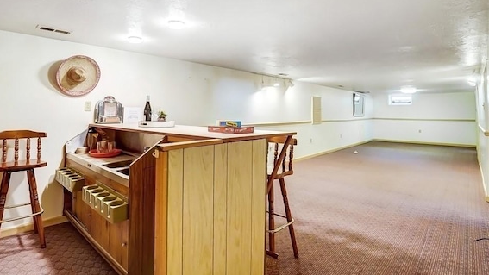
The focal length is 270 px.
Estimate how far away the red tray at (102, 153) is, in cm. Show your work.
Edges: (88, 153), (121, 152)
Actual span ~ 31.6 cm
Span in pixels = sqrt((121 - 88)**2 + (153 - 152)**2) = 33 px
Depth = focal length * actual span / span in pixels = 270 * 31.6 / 33 = 258.5 cm
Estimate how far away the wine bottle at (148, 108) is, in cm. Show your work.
Edges: (147, 95), (147, 121)
Actual span ~ 31.2 cm
Span in pixels = 121 - 95 = 26 px
Depth = focal length * actual span / span in pixels = 270 * 31.2 / 26 = 324.0 cm
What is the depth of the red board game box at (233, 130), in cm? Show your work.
Edges: (207, 130), (254, 130)
Actual span ~ 30.2 cm
Span in pixels = 254 - 207 = 47 px
Depth = focal length * actual span / span in pixels = 270 * 30.2 / 47 = 173.5 cm
